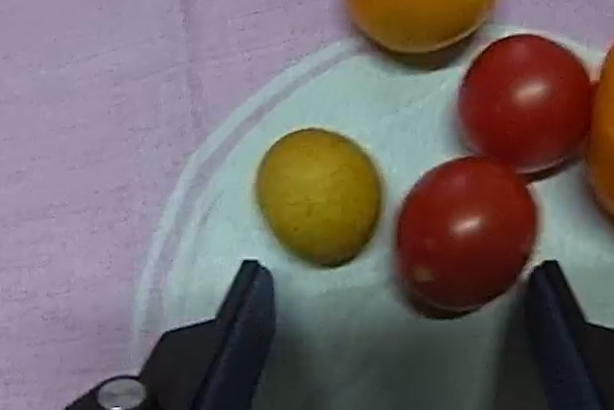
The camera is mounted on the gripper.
**Is the yellow-green fruit at <314, 185> too wide for a parallel gripper with a 2 inches stroke?**
no

**For a robot that picked up the yellow-green fruit at <314, 185>, which way would it carry it to reach the red tomato at <470, 213>, left or right in the frame?**
right

